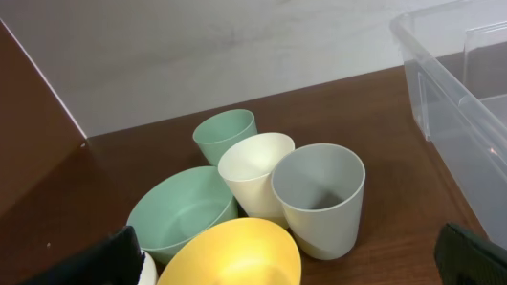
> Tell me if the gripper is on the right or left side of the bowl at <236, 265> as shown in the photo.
Right
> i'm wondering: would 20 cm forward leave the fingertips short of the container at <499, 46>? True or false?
True
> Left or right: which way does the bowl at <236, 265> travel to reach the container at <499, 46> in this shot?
Right
